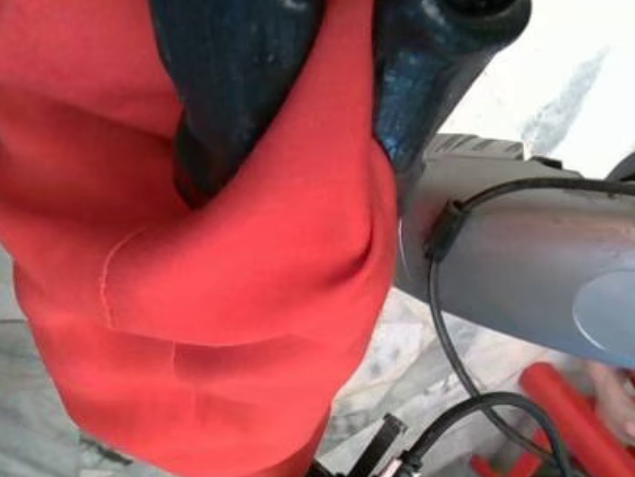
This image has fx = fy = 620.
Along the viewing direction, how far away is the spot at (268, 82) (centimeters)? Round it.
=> 6
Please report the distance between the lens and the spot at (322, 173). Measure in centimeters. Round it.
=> 6
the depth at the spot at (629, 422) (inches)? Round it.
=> 47
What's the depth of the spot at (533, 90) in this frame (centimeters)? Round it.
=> 104
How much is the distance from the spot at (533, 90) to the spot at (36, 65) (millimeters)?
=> 1051
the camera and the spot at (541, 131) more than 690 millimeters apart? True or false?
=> True
